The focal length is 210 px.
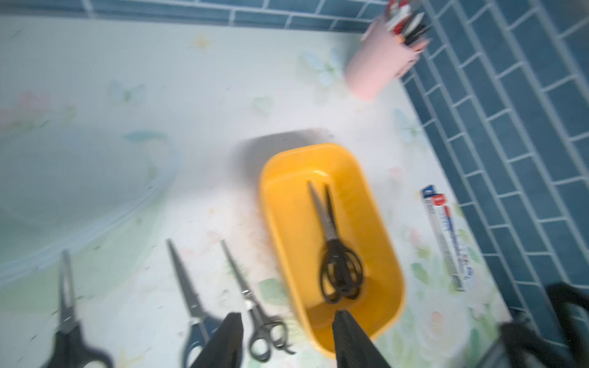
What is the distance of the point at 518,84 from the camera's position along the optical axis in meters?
0.383

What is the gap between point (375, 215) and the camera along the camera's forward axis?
29.6 centimetres

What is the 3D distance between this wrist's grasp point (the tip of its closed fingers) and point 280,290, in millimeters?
206

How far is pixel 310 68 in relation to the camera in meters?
0.415

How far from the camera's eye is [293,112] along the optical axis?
14.61 inches

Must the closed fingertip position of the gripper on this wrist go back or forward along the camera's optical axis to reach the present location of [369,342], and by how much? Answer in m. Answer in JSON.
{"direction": "back", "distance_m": 0.025}

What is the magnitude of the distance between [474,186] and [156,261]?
0.652m

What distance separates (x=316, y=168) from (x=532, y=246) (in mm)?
500

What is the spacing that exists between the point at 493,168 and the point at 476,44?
0.788 feet

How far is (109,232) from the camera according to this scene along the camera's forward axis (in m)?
0.235

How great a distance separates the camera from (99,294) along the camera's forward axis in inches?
8.64

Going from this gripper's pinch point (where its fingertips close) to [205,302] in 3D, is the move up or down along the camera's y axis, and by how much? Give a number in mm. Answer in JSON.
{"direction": "down", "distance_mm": 72}

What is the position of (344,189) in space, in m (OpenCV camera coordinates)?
(0.092, -0.010, 0.335)

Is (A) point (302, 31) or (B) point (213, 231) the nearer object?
(B) point (213, 231)

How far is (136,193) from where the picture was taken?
254mm

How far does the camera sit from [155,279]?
0.240 metres

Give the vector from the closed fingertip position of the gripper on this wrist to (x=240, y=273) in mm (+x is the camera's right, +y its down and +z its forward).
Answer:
(-63, 46, 179)

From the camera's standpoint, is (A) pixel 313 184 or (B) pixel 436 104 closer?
(A) pixel 313 184

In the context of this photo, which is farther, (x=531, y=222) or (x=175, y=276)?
(x=531, y=222)

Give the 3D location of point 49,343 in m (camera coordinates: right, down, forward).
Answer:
(-0.232, 0.133, 0.198)

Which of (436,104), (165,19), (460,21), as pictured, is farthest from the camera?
(436,104)

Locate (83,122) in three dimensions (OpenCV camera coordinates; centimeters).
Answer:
(-25.1, -8.5, 25.2)

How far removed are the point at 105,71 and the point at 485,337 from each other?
0.782 metres

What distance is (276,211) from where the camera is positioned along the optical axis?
0.309 meters

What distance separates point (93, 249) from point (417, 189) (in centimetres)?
54.1

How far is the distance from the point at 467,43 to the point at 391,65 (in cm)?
20.5

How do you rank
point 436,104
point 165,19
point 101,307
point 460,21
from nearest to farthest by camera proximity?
point 101,307, point 165,19, point 460,21, point 436,104
